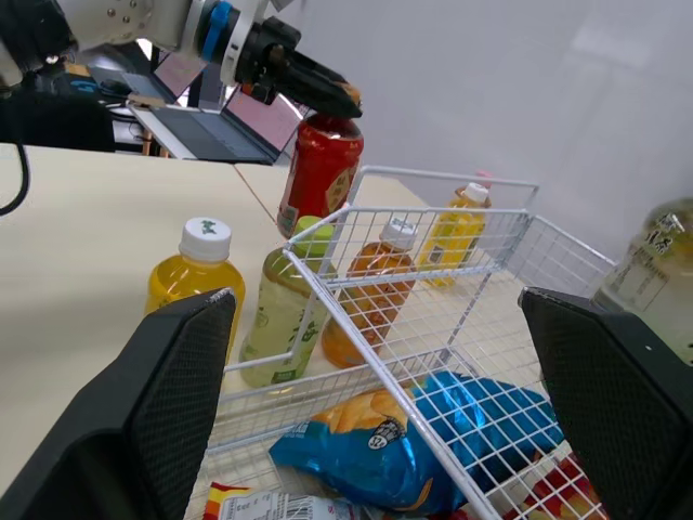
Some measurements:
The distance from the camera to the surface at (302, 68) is 32.2 centimetres.
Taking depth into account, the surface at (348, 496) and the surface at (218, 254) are 17.3 centimetres apart.
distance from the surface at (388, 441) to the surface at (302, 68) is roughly 26.8 centimetres
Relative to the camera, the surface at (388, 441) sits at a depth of 23.3 centimetres.
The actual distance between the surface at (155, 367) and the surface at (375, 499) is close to 22.3 centimetres.
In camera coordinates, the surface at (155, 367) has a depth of 6.3 centimetres.
